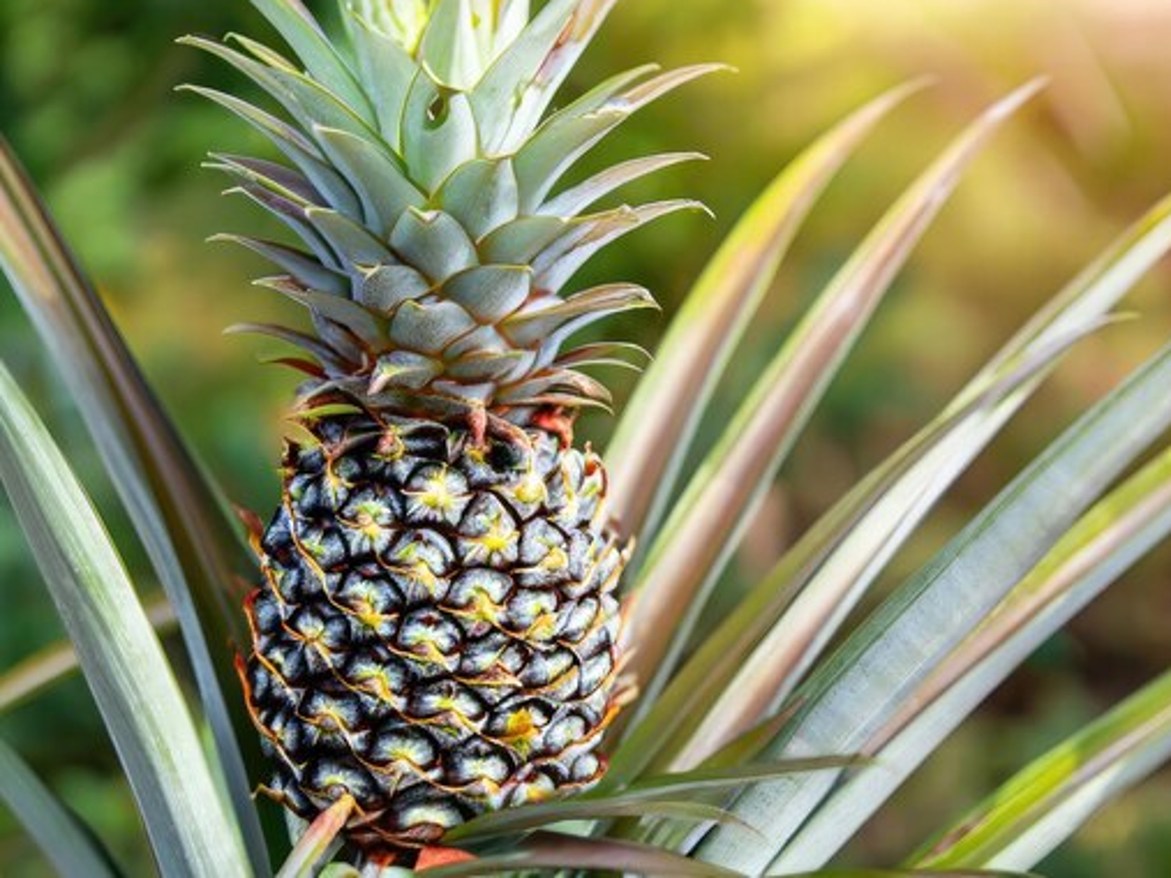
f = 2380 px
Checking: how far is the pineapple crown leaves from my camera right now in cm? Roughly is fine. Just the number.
74
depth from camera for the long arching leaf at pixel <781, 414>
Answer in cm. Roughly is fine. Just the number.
87
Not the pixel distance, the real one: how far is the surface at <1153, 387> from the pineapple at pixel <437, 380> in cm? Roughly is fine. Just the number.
23
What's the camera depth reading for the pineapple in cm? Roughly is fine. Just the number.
75
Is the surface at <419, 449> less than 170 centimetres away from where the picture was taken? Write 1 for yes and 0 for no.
1
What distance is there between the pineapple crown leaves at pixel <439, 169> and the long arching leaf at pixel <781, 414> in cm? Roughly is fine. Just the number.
19
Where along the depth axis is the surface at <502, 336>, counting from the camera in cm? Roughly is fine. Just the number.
75
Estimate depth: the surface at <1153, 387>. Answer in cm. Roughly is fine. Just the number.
74
